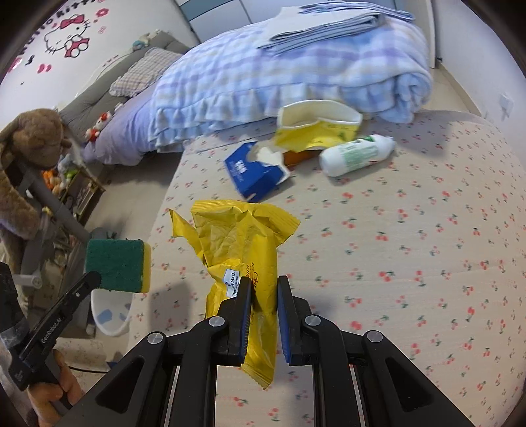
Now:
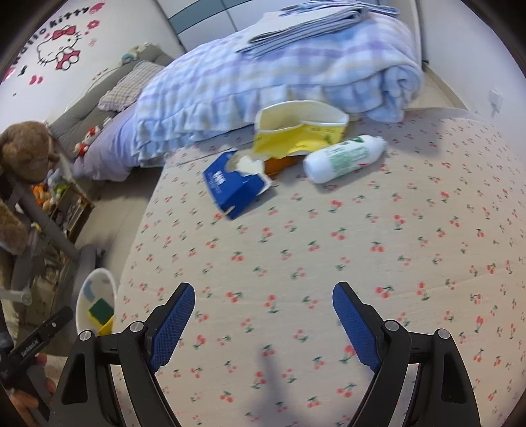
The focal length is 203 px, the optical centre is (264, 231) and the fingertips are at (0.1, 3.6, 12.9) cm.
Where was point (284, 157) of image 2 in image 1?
[302, 150]
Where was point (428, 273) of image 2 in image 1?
[426, 263]
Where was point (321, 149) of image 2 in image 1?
[335, 146]
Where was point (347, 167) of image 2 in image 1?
[358, 163]
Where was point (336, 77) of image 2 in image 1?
[352, 79]
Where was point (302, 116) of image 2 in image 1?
[319, 113]
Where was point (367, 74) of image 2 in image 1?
[381, 79]
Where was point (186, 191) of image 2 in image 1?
[207, 177]
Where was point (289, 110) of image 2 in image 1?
[308, 108]
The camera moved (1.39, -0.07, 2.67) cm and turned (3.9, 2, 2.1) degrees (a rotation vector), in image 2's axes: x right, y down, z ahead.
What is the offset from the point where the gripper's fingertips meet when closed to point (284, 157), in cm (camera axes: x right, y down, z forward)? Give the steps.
Match in image 1: (302, 150)
Lens distortion: small
Corrected for the turn = (302, 150) rotated by (-3.9, -2, -2.1) degrees = (291, 165)
Disparity in y = 165 − 157 = 8 px, too small to triangulate
Depth by eye ≈ 23.9 cm
Right of the camera ≈ 2.4 cm
Down from the camera ≈ -9.2 cm
Offset = (right, down, depth) − fingertips = (2.4, -9.2, 23.9) − (0.1, 3.6, 12.9) = (2.3, -12.8, 11.0) cm
Between the fingers? no
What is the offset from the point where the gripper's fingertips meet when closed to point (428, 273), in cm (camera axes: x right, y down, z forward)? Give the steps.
Match in image 1: (426, 263)
Lens distortion: too large to triangulate
Depth by eye ≈ 14.9 cm
Right of the camera ≈ 16.2 cm
Down from the camera ≈ 4.2 cm
Offset = (right, down, depth) − fingertips = (16.2, 4.2, 14.9) − (0.1, 3.6, 12.9) = (16.1, 0.6, 2.0) cm
Between the fingers? no
